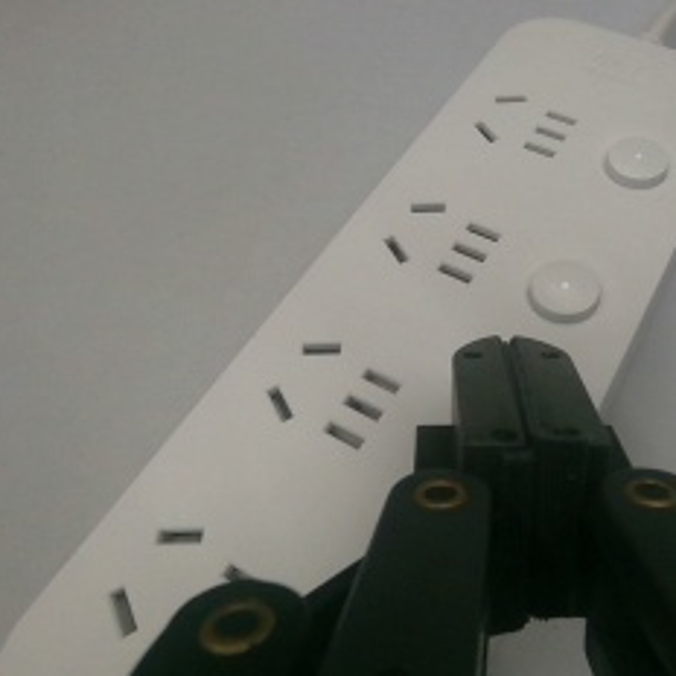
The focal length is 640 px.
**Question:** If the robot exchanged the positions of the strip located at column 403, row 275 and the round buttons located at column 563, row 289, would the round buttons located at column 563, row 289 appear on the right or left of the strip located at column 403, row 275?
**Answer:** left

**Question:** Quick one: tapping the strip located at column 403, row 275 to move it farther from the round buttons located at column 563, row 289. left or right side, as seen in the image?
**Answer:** right

